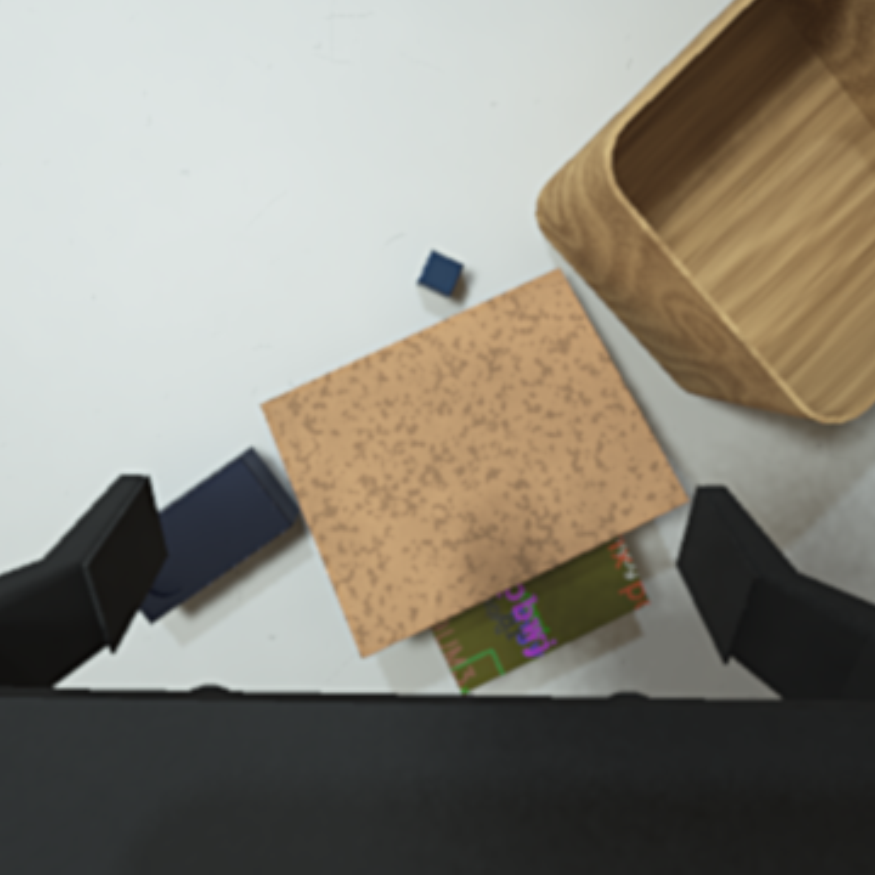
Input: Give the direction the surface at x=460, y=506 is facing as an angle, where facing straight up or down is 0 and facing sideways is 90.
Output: 20 deg.
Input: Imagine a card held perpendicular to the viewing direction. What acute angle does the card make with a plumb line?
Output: 78 deg.
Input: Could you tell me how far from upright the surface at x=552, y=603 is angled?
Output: 90 deg.
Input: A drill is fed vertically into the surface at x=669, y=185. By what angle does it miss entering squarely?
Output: 0 deg.
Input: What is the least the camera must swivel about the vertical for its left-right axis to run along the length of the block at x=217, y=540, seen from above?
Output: 35 deg.
